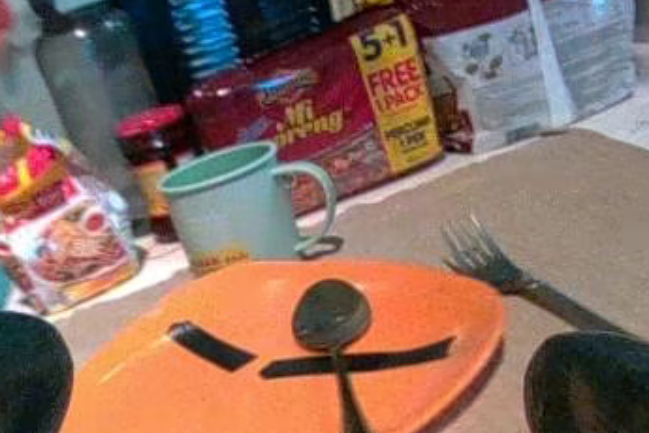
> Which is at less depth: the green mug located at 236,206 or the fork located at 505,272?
I'd say the fork.
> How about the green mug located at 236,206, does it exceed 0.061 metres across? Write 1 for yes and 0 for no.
1
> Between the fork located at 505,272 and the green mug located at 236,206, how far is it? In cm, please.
roughly 16.5 centimetres
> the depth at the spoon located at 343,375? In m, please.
Its depth is about 0.354 metres.
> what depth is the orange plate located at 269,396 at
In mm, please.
I'd say 374 millimetres.
